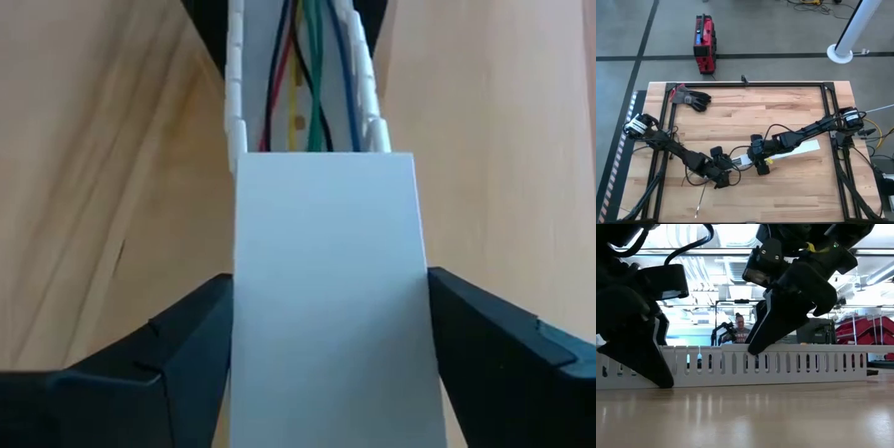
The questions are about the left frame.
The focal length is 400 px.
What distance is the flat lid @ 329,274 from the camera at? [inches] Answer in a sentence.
The distance between the lens and the flat lid @ 329,274 is 3.8 inches.
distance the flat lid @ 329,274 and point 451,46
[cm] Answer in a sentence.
The straight-line distance between the flat lid @ 329,274 and point 451,46 is 12.8 centimetres.
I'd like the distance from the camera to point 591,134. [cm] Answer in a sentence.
From where the picture was taken, point 591,134 is about 15.2 centimetres away.
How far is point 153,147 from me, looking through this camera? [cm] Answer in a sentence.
The estimated depth of point 153,147 from the camera is 16.0 centimetres.
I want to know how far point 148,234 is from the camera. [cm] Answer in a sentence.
In this image, the depth of point 148,234 is roughly 14.9 centimetres.
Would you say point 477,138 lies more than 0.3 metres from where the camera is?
no
